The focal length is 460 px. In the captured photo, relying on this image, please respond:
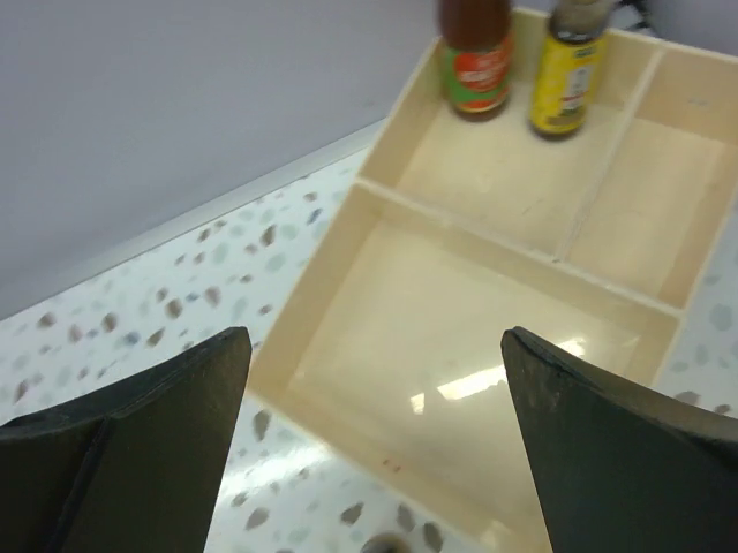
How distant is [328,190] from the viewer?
41.4cm

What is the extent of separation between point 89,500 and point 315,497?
0.303 m

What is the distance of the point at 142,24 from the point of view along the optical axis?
0.278 meters

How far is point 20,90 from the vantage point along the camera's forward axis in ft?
0.940

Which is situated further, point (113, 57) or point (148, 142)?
point (148, 142)

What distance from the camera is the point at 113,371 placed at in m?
0.415

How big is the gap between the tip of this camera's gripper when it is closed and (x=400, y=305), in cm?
21.5

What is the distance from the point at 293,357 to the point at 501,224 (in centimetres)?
19.6

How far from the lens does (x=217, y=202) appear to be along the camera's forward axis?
17.68 inches

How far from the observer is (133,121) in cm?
33.8

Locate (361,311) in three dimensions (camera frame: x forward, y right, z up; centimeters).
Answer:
(37.1, -1.4, -2.3)

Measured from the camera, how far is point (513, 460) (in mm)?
315

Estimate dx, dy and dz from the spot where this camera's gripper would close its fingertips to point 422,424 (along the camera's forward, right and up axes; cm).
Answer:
(18.7, 3.4, -8.7)

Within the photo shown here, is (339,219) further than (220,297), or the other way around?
(220,297)

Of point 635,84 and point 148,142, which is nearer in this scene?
point 635,84

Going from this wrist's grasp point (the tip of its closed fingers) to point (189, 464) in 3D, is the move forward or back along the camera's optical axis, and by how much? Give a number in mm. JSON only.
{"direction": "back", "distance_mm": 46}

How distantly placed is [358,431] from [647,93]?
1.093 ft

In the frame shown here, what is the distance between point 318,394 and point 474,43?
282 millimetres

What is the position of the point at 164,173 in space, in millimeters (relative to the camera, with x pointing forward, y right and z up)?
(396, -188, 97)

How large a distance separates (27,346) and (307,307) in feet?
1.046

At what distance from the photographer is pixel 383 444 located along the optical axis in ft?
1.113

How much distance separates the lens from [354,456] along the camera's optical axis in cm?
27.9

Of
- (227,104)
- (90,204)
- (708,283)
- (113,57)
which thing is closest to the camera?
(113,57)

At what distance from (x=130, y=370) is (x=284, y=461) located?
173mm

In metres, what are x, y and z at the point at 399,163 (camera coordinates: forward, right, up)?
(0.374, 0.018, 0.099)

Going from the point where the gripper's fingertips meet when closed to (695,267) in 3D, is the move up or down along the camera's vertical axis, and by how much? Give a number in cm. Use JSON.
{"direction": "up", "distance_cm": 2.7}

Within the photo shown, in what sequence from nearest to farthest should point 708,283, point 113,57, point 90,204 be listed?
point 113,57 < point 708,283 < point 90,204
